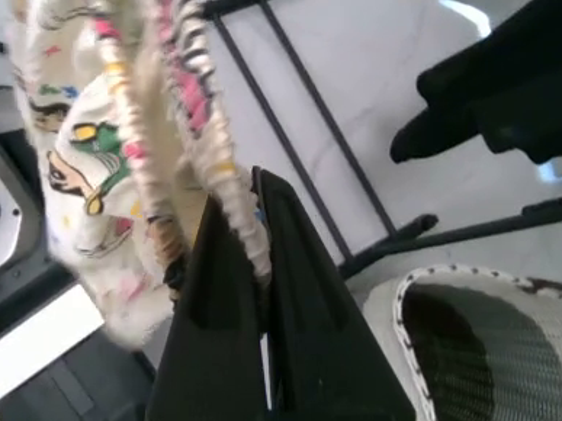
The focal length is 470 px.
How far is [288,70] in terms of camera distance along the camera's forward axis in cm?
120.0

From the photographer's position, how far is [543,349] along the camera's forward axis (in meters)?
0.928

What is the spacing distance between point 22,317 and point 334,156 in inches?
34.84

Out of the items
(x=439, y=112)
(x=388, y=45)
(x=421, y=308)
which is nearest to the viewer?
(x=439, y=112)

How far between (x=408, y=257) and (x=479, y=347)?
0.264 metres

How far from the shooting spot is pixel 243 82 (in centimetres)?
114.4

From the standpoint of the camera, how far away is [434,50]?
4.575 ft

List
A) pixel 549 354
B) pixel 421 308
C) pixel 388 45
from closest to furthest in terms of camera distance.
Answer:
pixel 549 354 < pixel 421 308 < pixel 388 45

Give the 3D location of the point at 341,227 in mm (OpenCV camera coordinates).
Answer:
(142, 40, 1170)

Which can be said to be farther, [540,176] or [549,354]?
[540,176]

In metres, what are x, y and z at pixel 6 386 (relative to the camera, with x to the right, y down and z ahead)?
(-0.274, 0.178, 0.434)

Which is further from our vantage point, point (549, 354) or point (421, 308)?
point (421, 308)

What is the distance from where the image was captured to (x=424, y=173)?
1299 mm

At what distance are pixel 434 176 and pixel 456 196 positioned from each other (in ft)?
0.265

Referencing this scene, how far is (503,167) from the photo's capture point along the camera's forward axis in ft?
4.610

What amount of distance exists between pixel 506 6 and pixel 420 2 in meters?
0.229

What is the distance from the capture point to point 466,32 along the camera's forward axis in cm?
144.9

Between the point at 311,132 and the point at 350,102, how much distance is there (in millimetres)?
151

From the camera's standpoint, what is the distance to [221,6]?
1130 mm

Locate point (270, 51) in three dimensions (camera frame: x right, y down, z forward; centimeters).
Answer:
(-2.9, -40.6, 119.3)

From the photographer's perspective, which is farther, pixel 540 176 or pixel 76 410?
pixel 540 176

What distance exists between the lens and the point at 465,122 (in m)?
0.725

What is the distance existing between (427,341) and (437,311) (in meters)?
0.111
